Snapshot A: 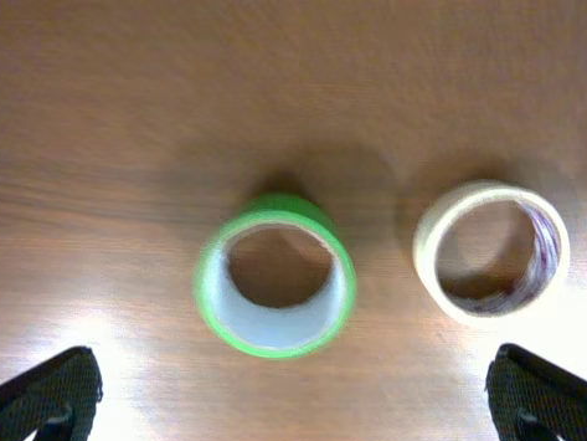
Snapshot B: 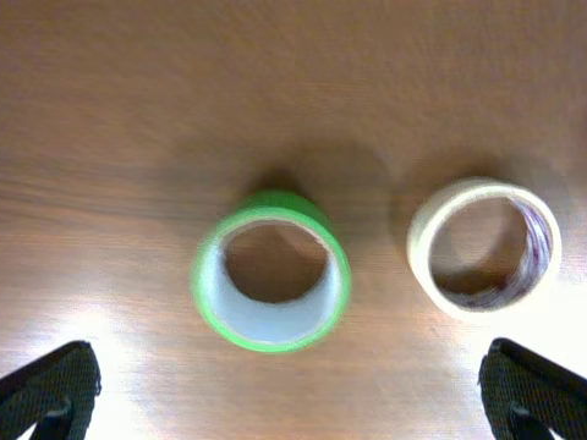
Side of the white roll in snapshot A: right.
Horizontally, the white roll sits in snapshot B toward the right.
